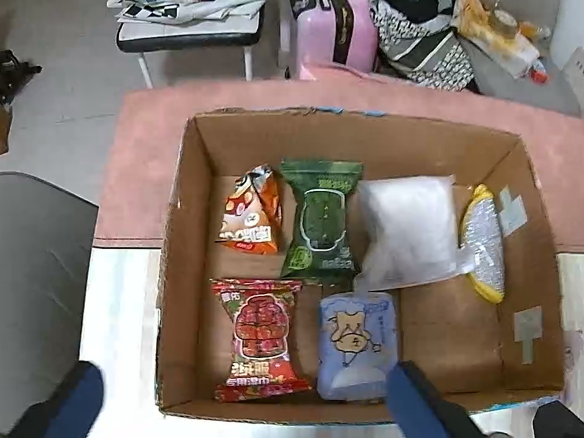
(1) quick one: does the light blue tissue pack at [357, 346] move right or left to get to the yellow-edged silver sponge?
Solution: Right.
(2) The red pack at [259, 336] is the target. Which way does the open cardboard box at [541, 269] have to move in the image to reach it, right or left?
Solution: Left.
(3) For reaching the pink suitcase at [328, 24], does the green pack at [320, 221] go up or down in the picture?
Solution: Up.
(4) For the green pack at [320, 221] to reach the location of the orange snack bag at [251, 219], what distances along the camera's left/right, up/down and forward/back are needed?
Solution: 63 millimetres left; 1 millimetre up; 4 millimetres back.
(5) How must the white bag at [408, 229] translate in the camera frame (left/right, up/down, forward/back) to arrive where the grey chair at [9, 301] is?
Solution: 394 millimetres left; 72 millimetres down; 28 millimetres forward.
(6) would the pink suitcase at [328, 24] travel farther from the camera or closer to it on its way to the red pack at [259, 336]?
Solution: Closer.
